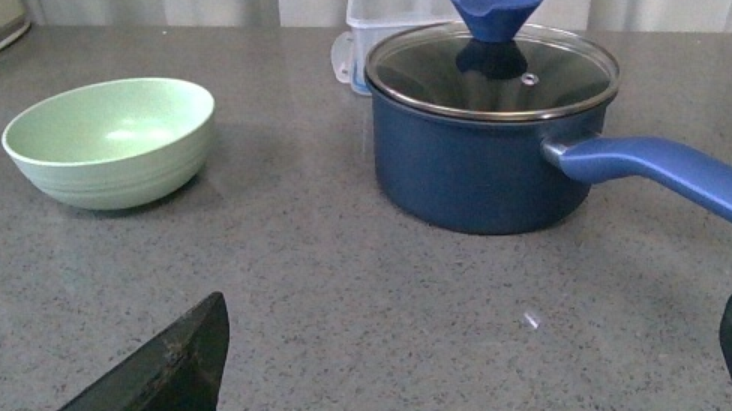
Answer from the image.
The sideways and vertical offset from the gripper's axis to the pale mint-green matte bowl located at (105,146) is 250 millimeters to the left and 142 millimeters down.
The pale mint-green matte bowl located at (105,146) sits 442 millimeters from the gripper's fingertips.
